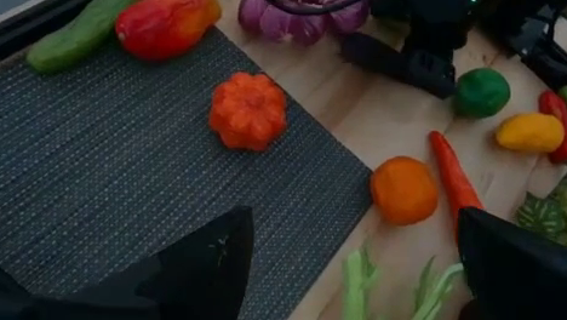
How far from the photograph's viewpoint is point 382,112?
493 mm

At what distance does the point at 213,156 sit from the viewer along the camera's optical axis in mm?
414

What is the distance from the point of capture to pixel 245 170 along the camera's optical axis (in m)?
0.417

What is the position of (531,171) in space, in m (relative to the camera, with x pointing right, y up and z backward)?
(0.358, -0.017, -0.531)

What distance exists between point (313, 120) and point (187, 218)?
179 mm

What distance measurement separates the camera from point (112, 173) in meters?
0.382

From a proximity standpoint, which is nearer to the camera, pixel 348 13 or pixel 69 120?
pixel 69 120

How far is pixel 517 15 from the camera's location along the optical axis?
56.8cm

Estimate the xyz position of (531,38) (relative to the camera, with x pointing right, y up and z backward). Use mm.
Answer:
(399, 197, -590)

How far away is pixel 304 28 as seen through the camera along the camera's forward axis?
1.450 ft

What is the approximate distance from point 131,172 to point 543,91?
2.036ft

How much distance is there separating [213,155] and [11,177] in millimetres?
171

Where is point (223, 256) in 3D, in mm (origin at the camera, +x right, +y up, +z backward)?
(-12, -20, -82)

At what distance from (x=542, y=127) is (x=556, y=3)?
0.193 meters

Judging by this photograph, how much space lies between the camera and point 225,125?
383 millimetres

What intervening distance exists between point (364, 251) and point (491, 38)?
43.6 centimetres

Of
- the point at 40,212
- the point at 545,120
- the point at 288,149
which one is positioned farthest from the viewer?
the point at 545,120

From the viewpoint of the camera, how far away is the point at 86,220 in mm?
363

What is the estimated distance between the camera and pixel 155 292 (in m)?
0.063

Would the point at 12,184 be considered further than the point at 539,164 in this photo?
No

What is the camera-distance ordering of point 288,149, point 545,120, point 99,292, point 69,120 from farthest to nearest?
1. point 545,120
2. point 288,149
3. point 69,120
4. point 99,292

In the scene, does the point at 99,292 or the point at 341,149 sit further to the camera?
the point at 341,149

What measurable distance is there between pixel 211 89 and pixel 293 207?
15.8 centimetres
